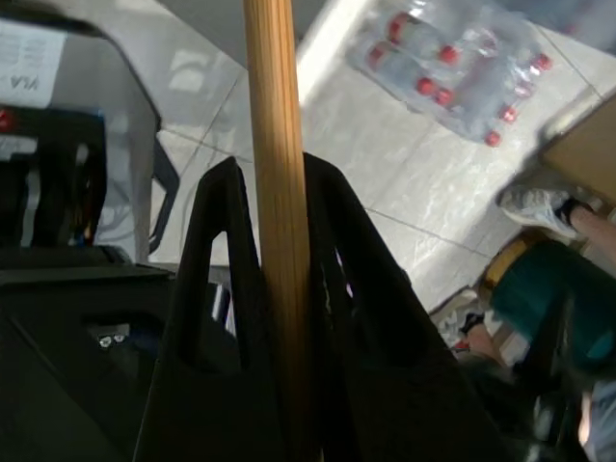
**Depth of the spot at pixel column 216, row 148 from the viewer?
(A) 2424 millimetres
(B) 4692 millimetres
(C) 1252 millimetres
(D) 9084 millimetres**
C

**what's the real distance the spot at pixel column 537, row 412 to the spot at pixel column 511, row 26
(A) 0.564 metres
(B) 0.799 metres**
B

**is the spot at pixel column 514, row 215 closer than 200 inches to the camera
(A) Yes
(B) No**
A

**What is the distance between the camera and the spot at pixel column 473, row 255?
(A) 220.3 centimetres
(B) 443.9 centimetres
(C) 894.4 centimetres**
A

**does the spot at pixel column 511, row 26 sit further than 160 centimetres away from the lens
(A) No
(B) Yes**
A

